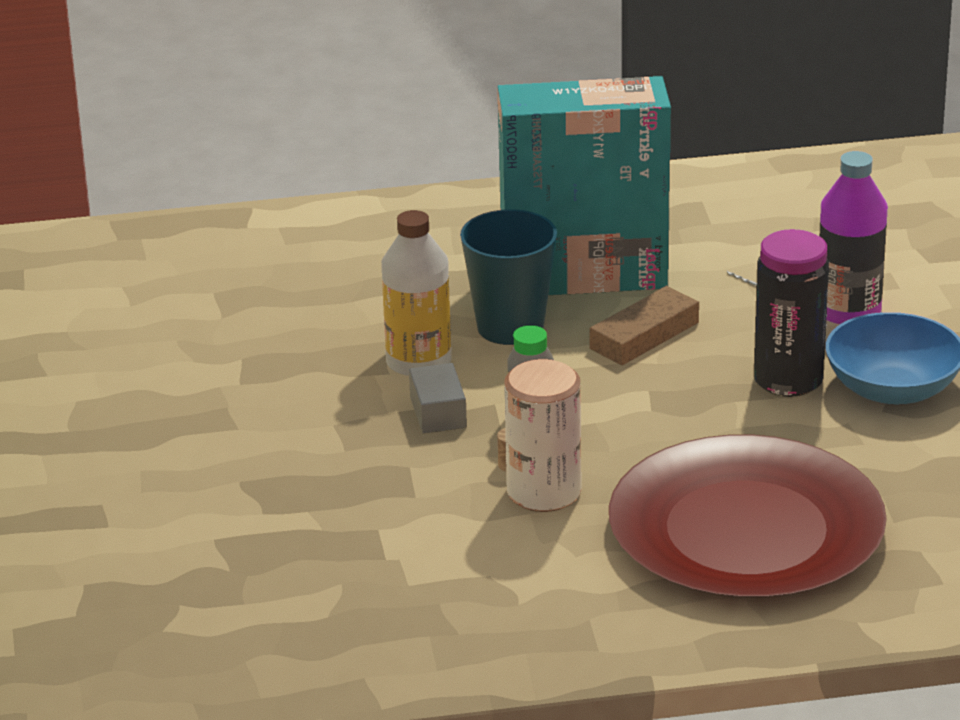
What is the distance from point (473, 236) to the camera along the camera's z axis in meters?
2.783

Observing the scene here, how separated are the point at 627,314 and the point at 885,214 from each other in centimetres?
26.2

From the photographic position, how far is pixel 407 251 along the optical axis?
268.4 centimetres

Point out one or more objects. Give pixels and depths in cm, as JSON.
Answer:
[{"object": "bottle", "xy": [854, 240], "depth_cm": 274.8}, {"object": "cup", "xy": [508, 270], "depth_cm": 272.5}]

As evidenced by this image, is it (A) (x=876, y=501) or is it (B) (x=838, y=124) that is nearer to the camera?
(A) (x=876, y=501)

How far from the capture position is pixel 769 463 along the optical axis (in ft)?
8.490

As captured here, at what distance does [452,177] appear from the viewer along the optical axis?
15.668 ft

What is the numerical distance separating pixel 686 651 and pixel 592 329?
1.530 feet

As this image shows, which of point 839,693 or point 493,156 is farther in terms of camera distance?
point 493,156

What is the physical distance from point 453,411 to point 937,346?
46.2 centimetres

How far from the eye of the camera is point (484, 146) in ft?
15.954

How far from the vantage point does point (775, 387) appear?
2.688 m

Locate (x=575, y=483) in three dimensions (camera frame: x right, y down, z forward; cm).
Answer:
(8.4, 10.8, 254.9)

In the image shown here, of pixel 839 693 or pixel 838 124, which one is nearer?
pixel 839 693

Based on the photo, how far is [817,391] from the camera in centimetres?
270.3

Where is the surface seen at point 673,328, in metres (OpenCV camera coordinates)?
(0.185, -0.030, 2.783)

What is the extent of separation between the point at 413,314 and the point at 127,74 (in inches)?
99.22

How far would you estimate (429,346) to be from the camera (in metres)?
2.726
